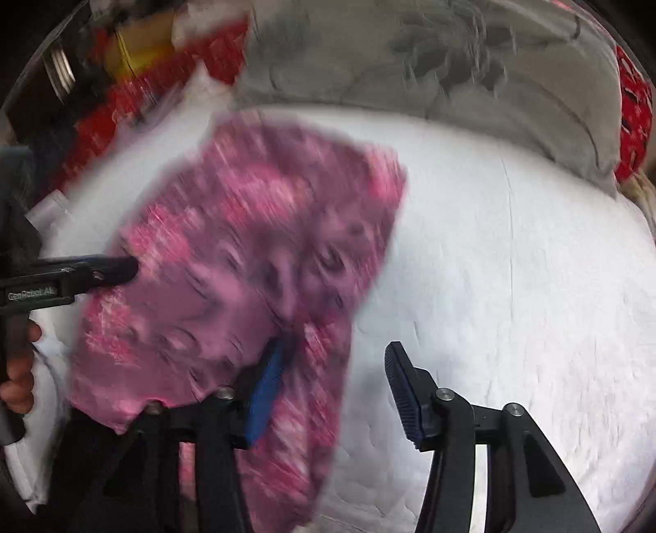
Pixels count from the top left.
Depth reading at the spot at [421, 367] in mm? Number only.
129
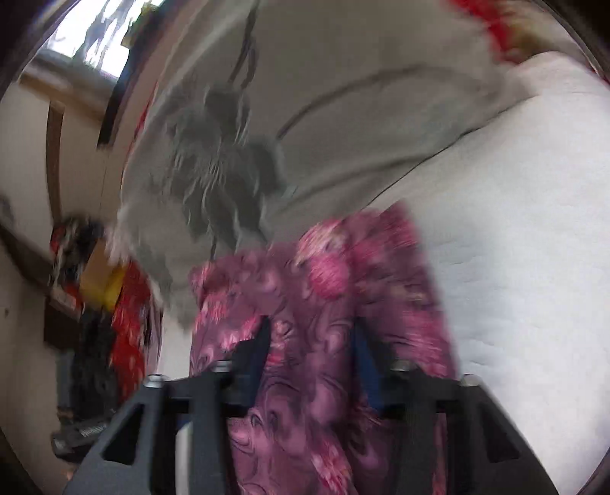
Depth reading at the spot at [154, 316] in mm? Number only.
646
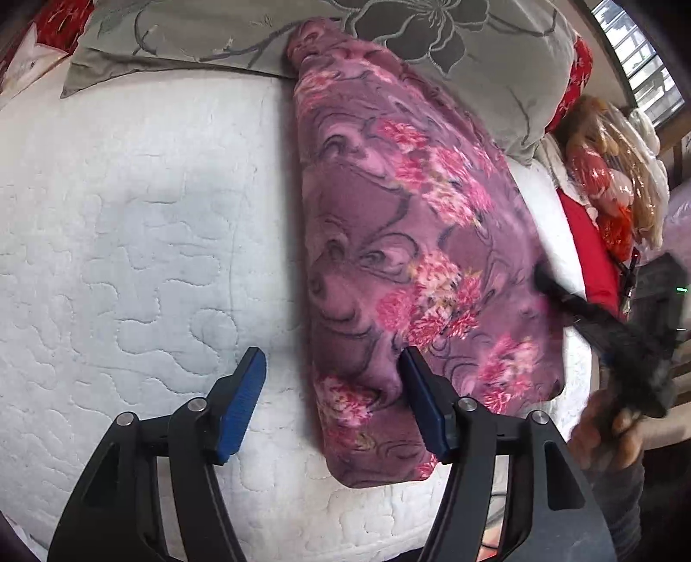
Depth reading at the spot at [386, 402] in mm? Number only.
101
